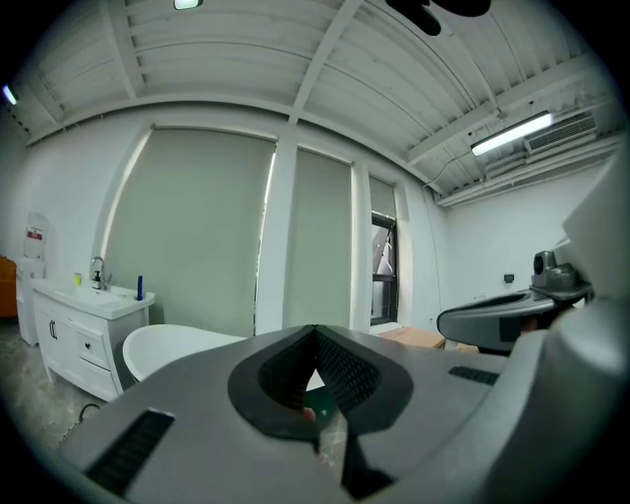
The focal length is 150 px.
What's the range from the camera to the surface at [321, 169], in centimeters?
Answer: 167 centimeters
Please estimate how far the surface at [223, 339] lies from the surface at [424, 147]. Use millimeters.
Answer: 3118 millimeters
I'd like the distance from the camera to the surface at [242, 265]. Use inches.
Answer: 48 inches
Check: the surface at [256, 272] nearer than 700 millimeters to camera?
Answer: No
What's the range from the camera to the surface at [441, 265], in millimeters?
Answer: 2188 millimeters
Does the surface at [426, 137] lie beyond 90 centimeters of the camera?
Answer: Yes
